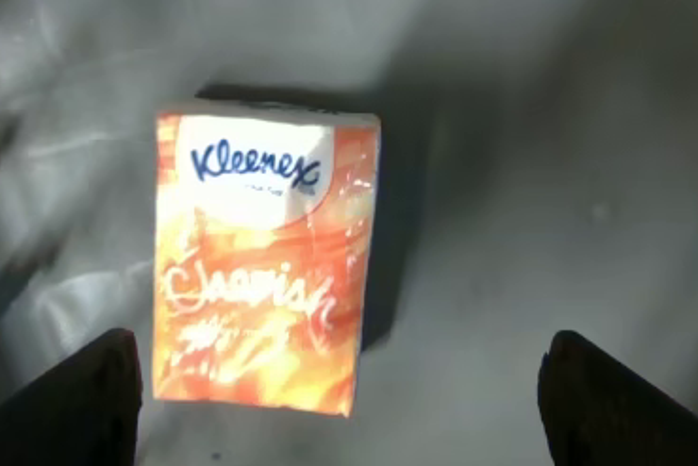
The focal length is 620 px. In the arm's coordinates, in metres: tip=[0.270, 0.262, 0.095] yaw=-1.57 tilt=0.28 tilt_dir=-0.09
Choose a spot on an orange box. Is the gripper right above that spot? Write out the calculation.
Orange box: at (265, 166)
Going straight down, the gripper lands at: (325, 269)
Error right in the picture ≈ -0.013 m
Error up in the picture ≈ 0.023 m
Picture right, in the arm's axes = (cos(yaw), sin(yaw)) = (cos(-1.57), sin(-1.57)) = (0.001, -1.000)
Picture up, in the arm's axes = (-sin(yaw), cos(yaw)) = (1.000, 0.001)
Move = error right * picture right + error up * picture up = -0.013 * (0.001, -1.000) + 0.023 * (1.000, 0.001) = (0.023, 0.013) m
Target = tip + move = (0.270, 0.262) + (0.023, 0.013) = (0.293, 0.275) m
Distance to move = sqrt(0.023^2 + 0.013^2) = 0.026 m
Lined up (within 0.02 m)? 0.026 >= 0.02, so no
